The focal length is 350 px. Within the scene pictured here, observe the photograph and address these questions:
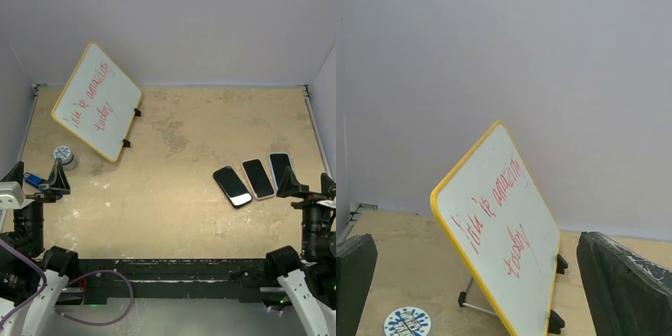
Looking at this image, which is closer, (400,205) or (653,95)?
(653,95)

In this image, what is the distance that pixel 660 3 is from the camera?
636mm

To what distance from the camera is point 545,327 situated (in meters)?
0.510

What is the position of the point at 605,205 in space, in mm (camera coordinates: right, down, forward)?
(232, 86, 808)

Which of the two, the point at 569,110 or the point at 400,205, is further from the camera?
the point at 400,205

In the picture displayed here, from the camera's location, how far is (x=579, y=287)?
63.6 centimetres

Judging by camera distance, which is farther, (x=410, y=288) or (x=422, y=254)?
(x=422, y=254)

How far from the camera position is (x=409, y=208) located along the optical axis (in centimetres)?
80.7

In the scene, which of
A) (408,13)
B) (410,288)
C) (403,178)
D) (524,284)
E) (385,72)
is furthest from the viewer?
(403,178)

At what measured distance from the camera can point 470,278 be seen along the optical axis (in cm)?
61.9

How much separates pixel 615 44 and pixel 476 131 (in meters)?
0.313

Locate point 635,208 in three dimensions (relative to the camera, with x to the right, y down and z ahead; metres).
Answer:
(0.304, 0.094, 0.812)

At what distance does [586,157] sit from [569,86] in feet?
0.519

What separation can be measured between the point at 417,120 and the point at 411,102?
0.038 metres

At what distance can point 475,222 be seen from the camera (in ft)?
1.468

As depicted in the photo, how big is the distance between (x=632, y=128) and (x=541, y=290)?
39.0 centimetres

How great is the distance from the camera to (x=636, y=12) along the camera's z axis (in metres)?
0.642

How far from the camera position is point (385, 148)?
2.441 feet

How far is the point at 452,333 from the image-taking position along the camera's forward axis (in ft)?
1.656

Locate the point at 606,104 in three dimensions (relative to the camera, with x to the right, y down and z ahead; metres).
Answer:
(0.204, -0.126, 0.711)

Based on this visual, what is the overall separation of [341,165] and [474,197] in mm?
391

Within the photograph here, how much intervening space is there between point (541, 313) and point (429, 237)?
0.296 m

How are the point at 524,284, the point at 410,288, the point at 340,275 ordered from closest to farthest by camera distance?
the point at 340,275 < the point at 524,284 < the point at 410,288
